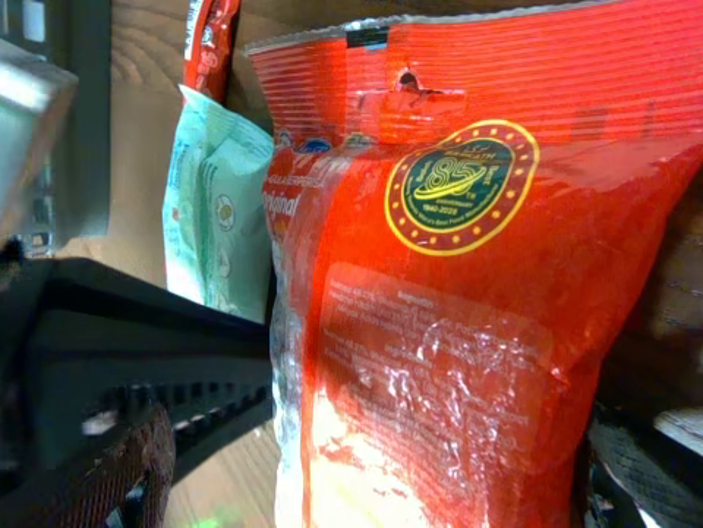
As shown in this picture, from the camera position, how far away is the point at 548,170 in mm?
78

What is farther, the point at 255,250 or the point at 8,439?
the point at 255,250

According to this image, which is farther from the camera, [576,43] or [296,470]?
[296,470]

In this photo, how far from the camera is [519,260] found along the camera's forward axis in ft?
0.250

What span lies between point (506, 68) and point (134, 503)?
0.338 ft

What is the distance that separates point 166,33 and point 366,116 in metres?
0.215

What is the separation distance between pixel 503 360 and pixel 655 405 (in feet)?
0.107

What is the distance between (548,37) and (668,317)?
0.054 metres

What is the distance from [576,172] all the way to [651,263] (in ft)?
0.059

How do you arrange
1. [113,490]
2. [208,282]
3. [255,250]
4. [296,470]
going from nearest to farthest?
[113,490] < [296,470] < [255,250] < [208,282]

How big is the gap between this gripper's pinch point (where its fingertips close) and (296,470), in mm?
37

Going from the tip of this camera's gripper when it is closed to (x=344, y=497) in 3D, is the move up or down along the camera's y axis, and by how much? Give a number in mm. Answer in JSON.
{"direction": "down", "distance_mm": 19}

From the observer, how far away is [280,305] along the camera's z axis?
12.2 cm

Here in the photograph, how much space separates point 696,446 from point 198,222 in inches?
6.34

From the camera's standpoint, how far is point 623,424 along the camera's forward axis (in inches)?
2.98

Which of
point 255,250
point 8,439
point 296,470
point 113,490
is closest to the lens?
point 113,490

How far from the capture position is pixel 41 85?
0.313 feet

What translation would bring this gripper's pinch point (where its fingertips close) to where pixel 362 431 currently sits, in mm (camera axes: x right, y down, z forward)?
(2, 0, 4)

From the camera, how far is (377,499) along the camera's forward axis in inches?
3.89

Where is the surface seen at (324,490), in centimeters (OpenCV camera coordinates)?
(-0.6, 5.4, 11.3)

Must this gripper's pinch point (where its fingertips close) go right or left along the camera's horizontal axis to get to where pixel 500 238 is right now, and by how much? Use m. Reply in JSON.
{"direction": "right", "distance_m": 0.024}

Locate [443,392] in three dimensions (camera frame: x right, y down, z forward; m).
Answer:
(0.016, 0.022, 0.083)

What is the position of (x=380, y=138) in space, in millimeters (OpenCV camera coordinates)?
(7, -30, 112)

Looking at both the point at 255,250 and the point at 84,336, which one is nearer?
the point at 84,336

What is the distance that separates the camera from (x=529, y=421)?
0.073 meters

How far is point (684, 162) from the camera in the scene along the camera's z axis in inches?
2.81

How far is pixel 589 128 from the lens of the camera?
8.2 cm
